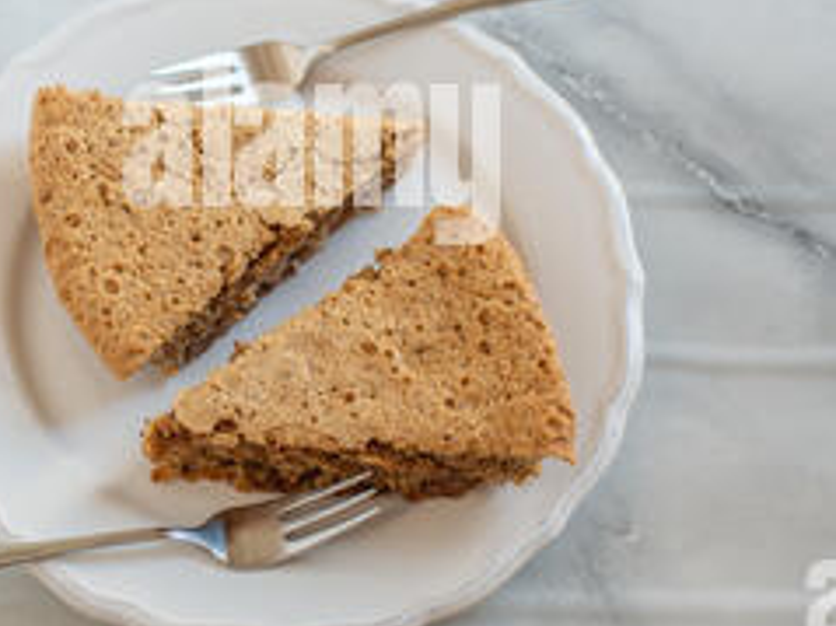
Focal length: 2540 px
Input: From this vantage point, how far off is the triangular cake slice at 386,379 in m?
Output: The triangular cake slice at 386,379 lies at roughly 0.711 meters from the camera.
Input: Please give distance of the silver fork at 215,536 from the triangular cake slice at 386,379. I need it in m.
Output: The 3D distance between the silver fork at 215,536 and the triangular cake slice at 386,379 comes to 0.067 meters.
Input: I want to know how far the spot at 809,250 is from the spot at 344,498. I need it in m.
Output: Between the spot at 809,250 and the spot at 344,498, the distance is 0.173 meters.
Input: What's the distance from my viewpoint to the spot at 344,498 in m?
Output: The spot at 344,498 lies at roughly 0.697 meters from the camera.
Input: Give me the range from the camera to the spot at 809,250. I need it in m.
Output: In this image, the depth of the spot at 809,250 is roughly 0.769 meters.
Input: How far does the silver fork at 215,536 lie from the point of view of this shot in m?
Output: The distance between the lens and the silver fork at 215,536 is 0.687 meters.
